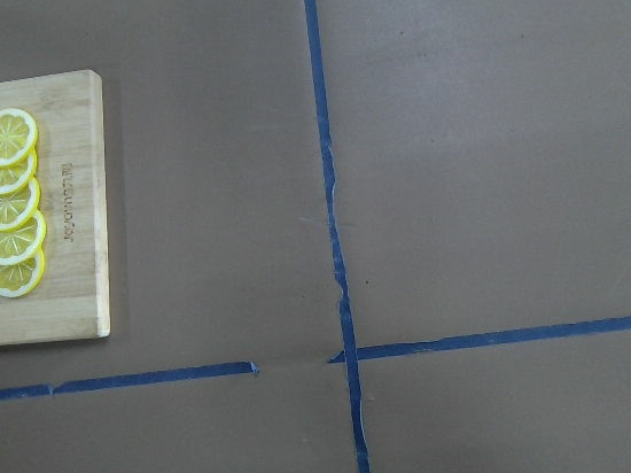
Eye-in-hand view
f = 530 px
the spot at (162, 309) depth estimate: 0.467 m
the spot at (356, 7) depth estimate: 0.472 m
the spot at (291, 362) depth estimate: 0.442 m
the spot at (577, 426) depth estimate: 0.399 m
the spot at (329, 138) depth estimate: 0.461 m
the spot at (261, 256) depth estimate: 0.458 m
